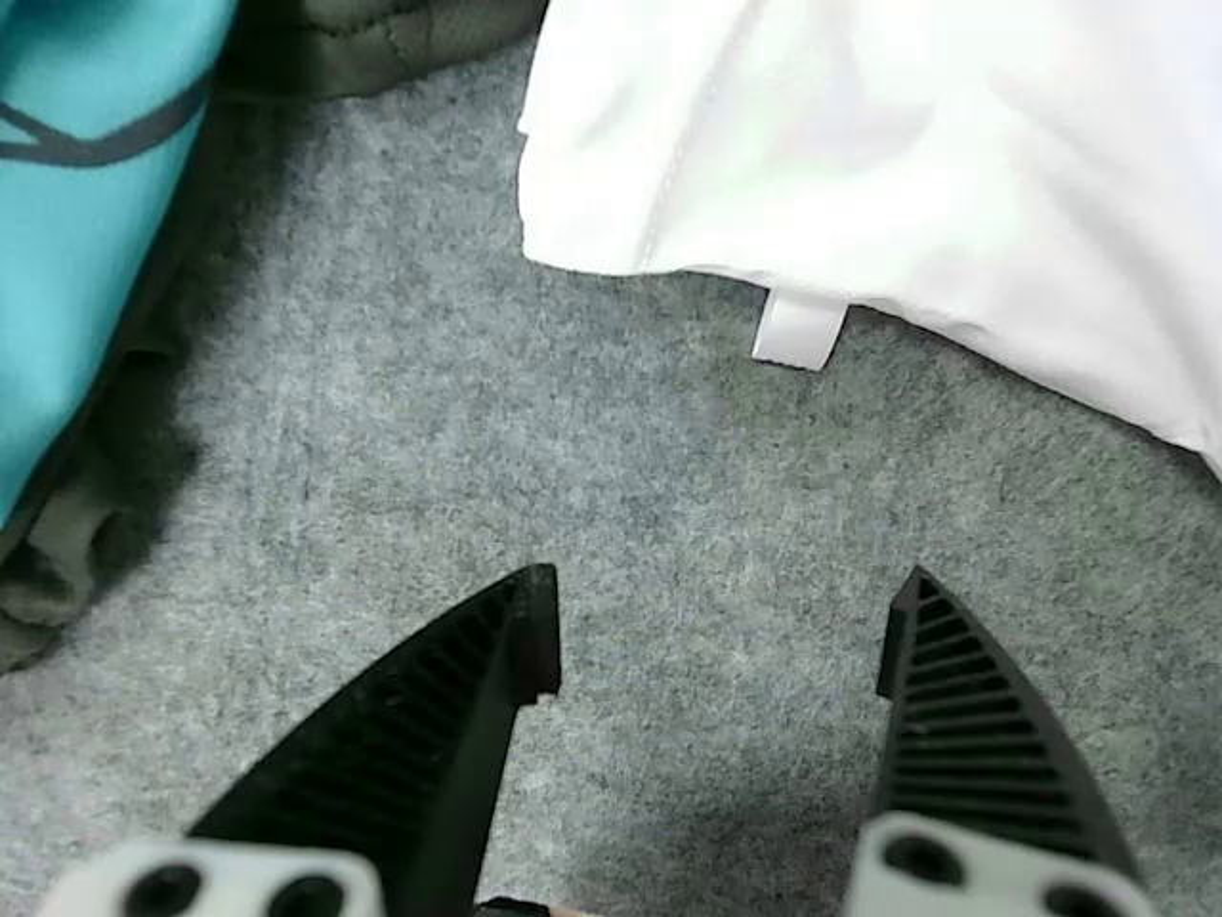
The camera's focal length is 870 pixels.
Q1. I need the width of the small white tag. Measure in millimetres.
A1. To grasp the small white tag, the gripper must open about 15 millimeters.

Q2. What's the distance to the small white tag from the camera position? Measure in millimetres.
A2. From where the picture was taken, the small white tag is about 170 millimeters away.

